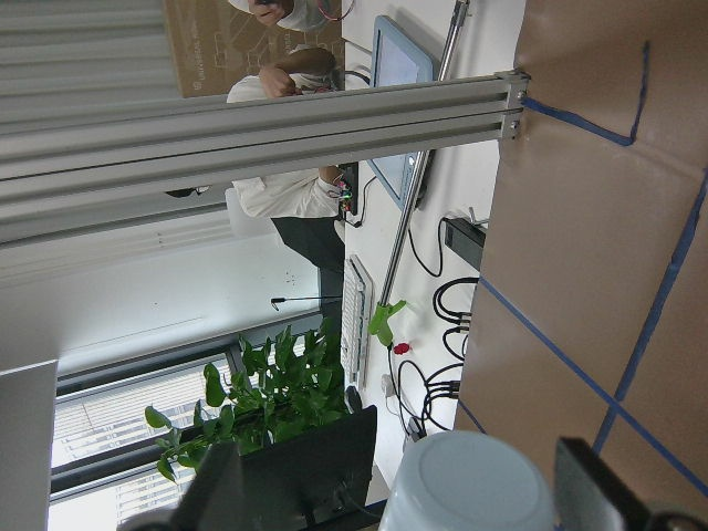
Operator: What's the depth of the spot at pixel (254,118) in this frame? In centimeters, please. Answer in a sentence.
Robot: The spot at pixel (254,118) is at a depth of 43.5 cm.
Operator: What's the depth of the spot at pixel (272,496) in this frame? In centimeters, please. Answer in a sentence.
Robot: The spot at pixel (272,496) is at a depth of 103.5 cm.
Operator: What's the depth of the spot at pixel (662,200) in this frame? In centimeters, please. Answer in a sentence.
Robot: The spot at pixel (662,200) is at a depth of 41.7 cm.
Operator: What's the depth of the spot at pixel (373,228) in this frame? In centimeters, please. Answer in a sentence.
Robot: The spot at pixel (373,228) is at a depth of 120.0 cm.
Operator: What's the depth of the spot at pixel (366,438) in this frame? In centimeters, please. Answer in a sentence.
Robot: The spot at pixel (366,438) is at a depth of 106.6 cm.
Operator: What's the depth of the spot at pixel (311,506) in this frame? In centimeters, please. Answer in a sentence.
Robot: The spot at pixel (311,506) is at a depth of 112.2 cm.
